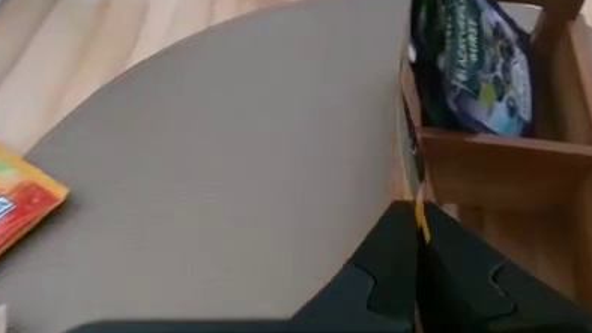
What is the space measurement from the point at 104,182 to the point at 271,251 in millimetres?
80

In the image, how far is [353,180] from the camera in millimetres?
213

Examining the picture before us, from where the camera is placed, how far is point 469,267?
2.80 inches

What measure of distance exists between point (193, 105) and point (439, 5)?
0.132 meters

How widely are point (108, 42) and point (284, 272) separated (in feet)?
0.559

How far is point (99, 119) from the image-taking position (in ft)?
0.802

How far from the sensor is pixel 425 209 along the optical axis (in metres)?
0.097

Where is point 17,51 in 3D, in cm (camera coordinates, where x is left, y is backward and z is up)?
(14.6, -27.9, 6.2)

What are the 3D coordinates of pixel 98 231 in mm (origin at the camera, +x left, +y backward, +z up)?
(77, -208, -26)

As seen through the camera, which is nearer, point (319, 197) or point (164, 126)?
point (319, 197)

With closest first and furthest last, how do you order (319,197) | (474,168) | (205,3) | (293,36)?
1. (474,168)
2. (319,197)
3. (293,36)
4. (205,3)

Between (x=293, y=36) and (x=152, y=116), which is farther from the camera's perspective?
(x=293, y=36)

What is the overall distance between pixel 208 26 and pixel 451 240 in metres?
0.235

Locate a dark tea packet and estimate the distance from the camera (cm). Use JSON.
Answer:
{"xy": [475, 59], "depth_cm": 16.4}

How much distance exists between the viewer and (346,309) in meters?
0.062

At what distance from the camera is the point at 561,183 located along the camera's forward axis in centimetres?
16.5

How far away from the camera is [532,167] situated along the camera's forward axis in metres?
0.162

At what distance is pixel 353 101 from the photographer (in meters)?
0.241

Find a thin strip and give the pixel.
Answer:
[415, 197]
